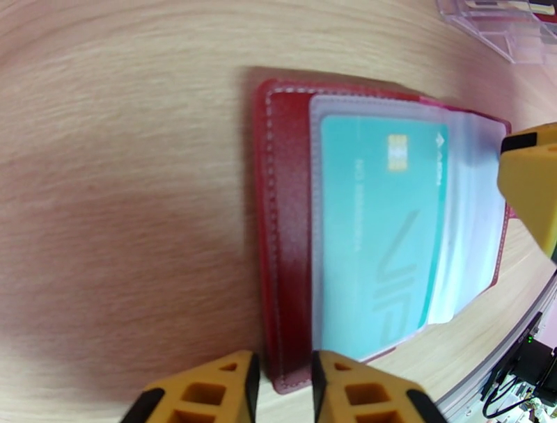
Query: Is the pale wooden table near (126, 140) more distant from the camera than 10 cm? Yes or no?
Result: No.
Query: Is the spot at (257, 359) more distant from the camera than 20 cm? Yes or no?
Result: No.
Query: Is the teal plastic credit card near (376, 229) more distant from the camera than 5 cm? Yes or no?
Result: Yes.
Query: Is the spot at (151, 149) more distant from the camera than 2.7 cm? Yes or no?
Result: Yes.
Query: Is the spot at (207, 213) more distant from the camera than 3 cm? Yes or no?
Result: Yes.
